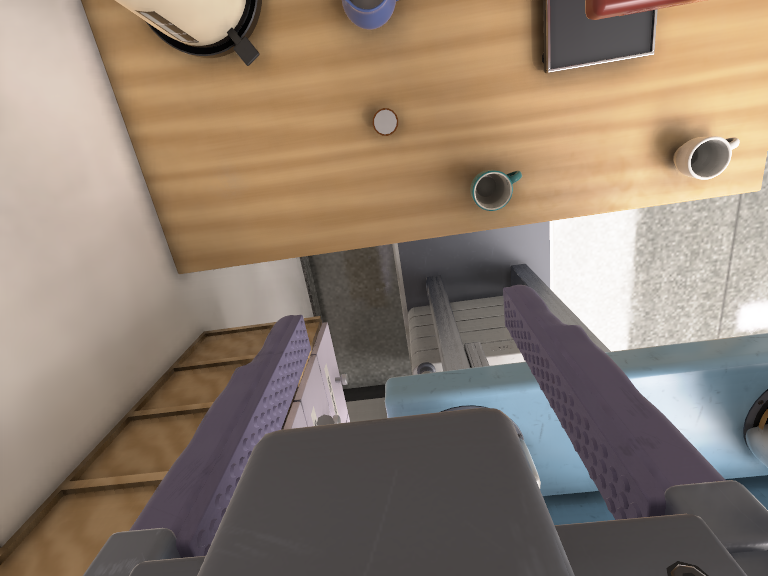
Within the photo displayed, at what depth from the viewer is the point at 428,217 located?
706 millimetres

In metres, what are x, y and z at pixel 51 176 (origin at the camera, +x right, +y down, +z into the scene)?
(-0.416, -0.140, 0.512)

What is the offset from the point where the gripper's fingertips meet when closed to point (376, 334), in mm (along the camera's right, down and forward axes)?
(-41, 192, 1635)

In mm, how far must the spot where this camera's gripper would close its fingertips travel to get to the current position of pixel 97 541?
432

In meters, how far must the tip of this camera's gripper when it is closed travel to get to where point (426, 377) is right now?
0.33

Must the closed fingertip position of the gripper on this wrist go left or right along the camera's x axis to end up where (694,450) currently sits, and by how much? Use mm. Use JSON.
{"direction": "right", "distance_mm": 50}

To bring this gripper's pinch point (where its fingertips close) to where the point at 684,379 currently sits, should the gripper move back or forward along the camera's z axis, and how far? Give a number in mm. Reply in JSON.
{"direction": "forward", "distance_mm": 263}

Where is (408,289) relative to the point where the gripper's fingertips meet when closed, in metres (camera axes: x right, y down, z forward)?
(0.081, -0.007, 1.316)

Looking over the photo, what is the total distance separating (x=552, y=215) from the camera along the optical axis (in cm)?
70.0

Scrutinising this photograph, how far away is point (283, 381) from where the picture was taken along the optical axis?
13.4 cm

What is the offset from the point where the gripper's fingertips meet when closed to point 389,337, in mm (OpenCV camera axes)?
(16, 206, 1639)

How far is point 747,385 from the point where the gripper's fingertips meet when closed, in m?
0.47

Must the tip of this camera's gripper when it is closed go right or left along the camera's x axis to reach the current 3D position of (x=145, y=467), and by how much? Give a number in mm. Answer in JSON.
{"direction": "left", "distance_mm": 290}

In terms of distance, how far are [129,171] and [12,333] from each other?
0.33 meters

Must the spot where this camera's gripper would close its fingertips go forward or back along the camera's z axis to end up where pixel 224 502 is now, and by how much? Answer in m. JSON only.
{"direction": "back", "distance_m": 0.079}

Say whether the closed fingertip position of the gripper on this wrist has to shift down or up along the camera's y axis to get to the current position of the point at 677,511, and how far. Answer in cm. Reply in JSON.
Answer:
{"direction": "down", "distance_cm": 2.3}

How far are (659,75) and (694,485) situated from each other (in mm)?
750

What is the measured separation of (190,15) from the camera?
49.9 centimetres

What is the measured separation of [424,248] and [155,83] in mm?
950

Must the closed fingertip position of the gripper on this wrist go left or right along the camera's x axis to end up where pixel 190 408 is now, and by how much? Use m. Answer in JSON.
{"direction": "left", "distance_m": 0.278}
